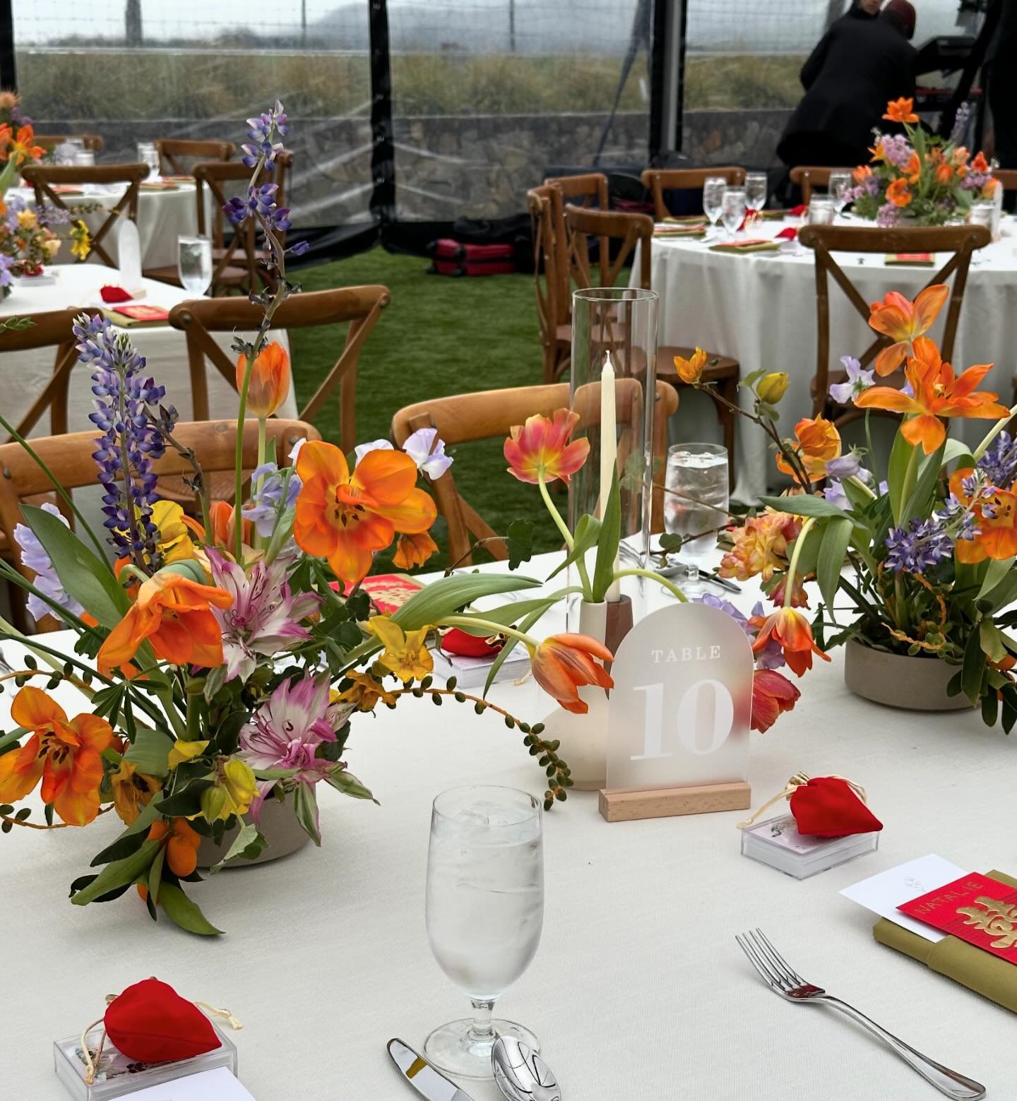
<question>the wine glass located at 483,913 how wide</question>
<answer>0.2 feet</answer>
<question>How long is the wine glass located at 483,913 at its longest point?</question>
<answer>0.5 feet</answer>
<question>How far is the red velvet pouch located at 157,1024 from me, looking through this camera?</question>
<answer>4.3 feet</answer>
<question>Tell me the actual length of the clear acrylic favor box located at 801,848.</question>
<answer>0.3 feet</answer>
